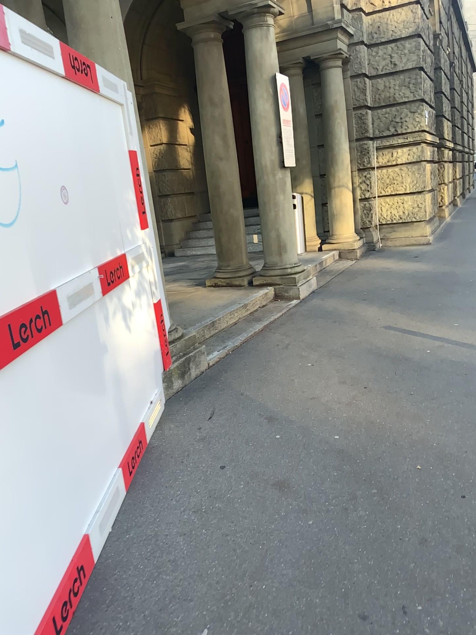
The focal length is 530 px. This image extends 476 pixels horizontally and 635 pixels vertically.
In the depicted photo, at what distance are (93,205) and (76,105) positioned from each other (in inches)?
18.2

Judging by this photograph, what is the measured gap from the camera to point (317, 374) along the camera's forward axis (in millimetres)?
3921

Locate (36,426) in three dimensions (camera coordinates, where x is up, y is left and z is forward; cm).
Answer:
(-38, 70, 183)

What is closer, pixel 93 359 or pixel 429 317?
pixel 93 359

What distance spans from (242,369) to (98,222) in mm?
1904

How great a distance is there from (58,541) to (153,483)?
823 mm

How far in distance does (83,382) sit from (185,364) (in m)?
1.83

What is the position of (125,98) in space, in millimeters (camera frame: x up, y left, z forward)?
(1425, 730, 3423)

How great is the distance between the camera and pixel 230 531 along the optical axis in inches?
89.9

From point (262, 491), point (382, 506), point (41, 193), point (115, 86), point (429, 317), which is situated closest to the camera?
point (41, 193)

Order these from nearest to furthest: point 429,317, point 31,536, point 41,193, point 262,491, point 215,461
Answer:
point 31,536 → point 41,193 → point 262,491 → point 215,461 → point 429,317

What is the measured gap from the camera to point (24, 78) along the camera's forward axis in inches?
76.0

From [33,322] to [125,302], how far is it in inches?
46.4

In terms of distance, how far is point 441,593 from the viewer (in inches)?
72.7

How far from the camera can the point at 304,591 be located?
1921mm

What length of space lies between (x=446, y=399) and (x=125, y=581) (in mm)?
2185

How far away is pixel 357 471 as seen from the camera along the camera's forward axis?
263 cm

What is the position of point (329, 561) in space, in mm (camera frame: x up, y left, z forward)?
(-941, -354, 2055)

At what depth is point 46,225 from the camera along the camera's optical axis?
6.69 ft

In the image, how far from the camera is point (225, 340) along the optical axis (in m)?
4.85

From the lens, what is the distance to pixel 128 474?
2.77 metres

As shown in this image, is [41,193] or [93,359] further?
[93,359]

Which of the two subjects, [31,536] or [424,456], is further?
[424,456]
